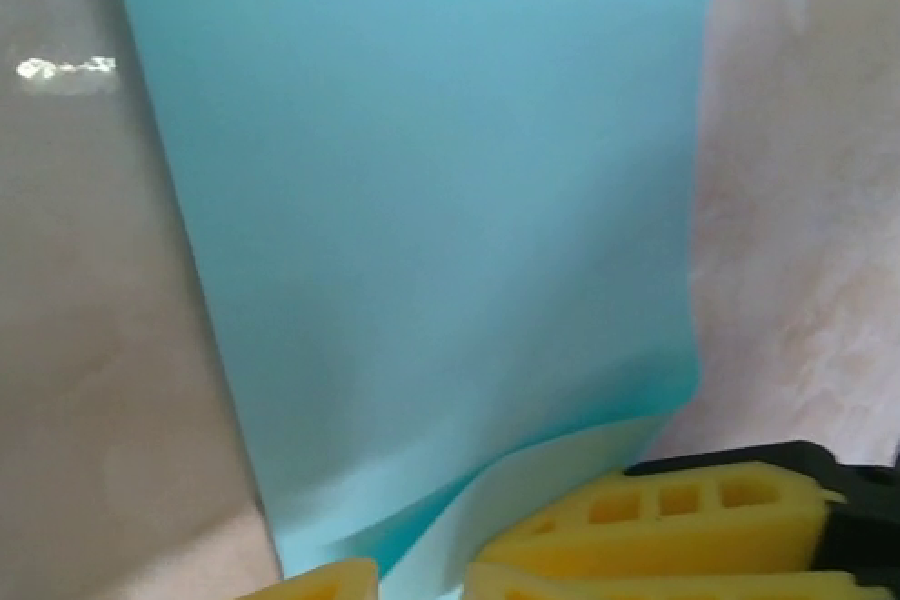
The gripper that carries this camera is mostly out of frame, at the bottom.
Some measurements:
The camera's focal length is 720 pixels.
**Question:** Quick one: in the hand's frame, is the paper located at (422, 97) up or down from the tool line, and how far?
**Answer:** Up: 0.059m.

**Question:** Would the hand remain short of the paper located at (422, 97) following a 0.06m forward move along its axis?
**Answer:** No.

